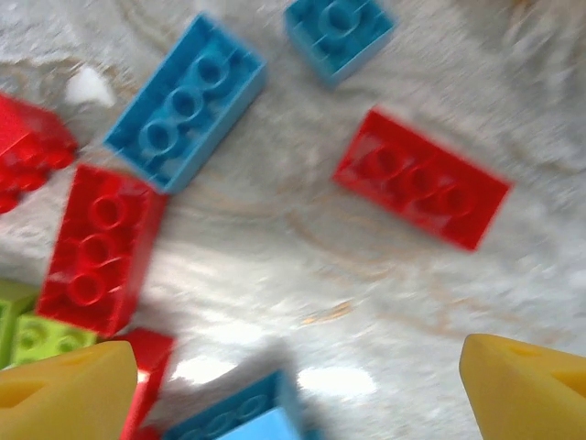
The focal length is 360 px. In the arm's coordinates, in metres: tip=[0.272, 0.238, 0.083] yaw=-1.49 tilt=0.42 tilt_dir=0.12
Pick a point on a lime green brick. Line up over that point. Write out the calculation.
Lime green brick: at (41, 338)
Spot straight below the gripper: (300, 294)
Offset right in the picture ≈ -0.105 m
Offset up in the picture ≈ -0.012 m
Picture right, in the arm's axes = (cos(yaw), sin(yaw)) = (cos(-1.49), sin(-1.49)) = (0.081, -0.997)
Picture up, in the arm's axes = (-sin(yaw), cos(yaw)) = (0.997, 0.081)
Move = offset right × picture right + offset up × picture up = -0.105 × (0.081, -0.997) + (-0.012) × (0.997, 0.081) = (-0.020, 0.104) m
New position = tip + move = (0.272, 0.238) + (-0.020, 0.104) = (0.252, 0.342) m
Distance to move = √((-0.020)² + 0.104²) = 0.106 m
Lined up before the move (within 0.02 m)? 0.106 ≥ 0.02, so no
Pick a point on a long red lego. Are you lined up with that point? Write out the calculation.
Long red lego: at (37, 146)
Spot straight below the gripper: (300, 294)
Offset right in the picture ≈ -0.098 m
Offset up in the picture ≈ 0.065 m
Picture right, in the arm's axes = (cos(yaw), sin(yaw)) = (cos(-1.49), sin(-1.49)) = (0.081, -0.997)
Picture up, in the arm's axes = (-sin(yaw), cos(yaw)) = (0.997, 0.081)
Move = offset right × picture right + offset up × picture up = -0.098 × (0.081, -0.997) + 0.065 × (0.997, 0.081) = (0.057, 0.103) m
New position = tip + move = (0.272, 0.238) + (0.057, 0.103) = (0.329, 0.341) m
Distance to move = √(0.057² + 0.103²) = 0.118 m
Lined up (within 0.02 m)? 0.118 ≥ 0.02, so no
